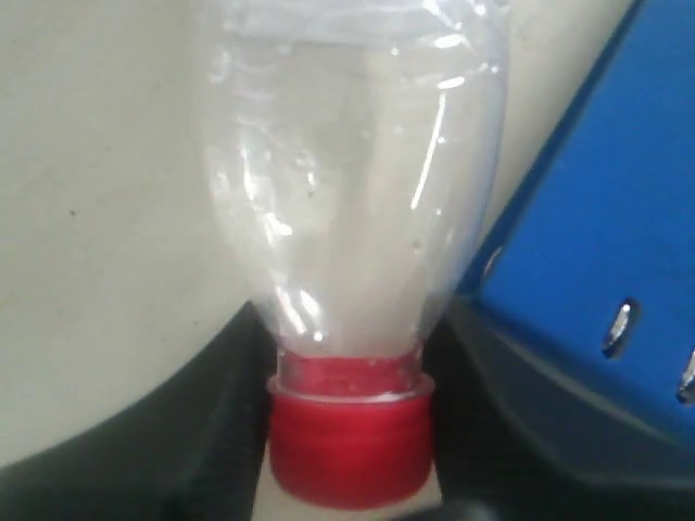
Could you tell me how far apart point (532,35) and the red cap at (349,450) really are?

4.9 inches

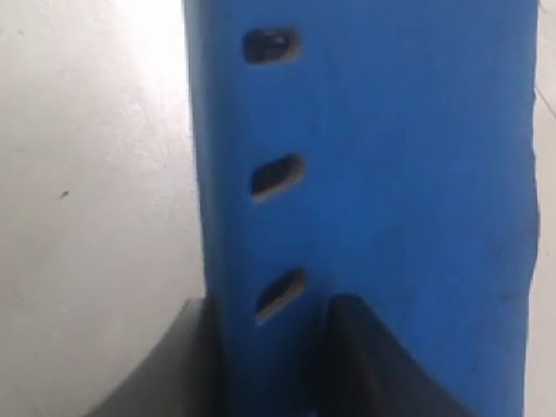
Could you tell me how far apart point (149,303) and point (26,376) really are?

1.7 inches

